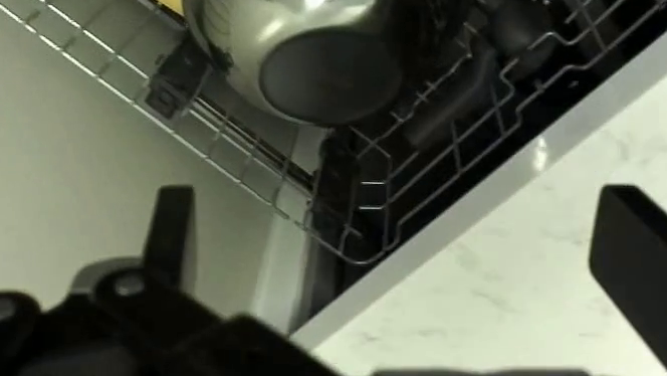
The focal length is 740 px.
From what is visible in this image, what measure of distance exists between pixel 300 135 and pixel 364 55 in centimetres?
21.5

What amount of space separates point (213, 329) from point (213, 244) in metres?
0.740

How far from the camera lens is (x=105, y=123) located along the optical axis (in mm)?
796

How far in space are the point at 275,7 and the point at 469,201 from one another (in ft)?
0.834

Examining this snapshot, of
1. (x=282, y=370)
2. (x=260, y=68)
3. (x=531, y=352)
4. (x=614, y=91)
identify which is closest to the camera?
(x=282, y=370)

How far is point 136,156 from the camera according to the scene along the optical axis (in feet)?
2.637

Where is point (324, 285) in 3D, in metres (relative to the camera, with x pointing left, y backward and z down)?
(0.010, -0.758, 0.098)

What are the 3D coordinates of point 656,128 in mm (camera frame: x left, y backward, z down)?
(-174, -419, -33)

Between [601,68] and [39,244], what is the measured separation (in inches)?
20.85

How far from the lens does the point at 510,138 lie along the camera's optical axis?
73.5 centimetres

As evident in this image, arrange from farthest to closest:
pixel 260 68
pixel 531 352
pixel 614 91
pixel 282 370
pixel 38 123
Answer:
1. pixel 38 123
2. pixel 260 68
3. pixel 531 352
4. pixel 614 91
5. pixel 282 370

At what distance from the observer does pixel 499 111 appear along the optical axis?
2.574 feet

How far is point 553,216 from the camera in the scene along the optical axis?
45.5 cm

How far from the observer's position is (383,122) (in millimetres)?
864

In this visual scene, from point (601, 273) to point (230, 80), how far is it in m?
0.547

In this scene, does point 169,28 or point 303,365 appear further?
point 169,28

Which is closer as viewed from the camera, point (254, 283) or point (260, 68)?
point (260, 68)

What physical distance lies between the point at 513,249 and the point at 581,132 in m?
0.085

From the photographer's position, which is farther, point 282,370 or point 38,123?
point 38,123

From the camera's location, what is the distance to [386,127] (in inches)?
34.22

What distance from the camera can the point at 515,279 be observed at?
483 mm

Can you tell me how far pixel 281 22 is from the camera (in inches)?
24.51

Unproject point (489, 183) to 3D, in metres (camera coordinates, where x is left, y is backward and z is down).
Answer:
(-0.098, -0.478, -0.003)
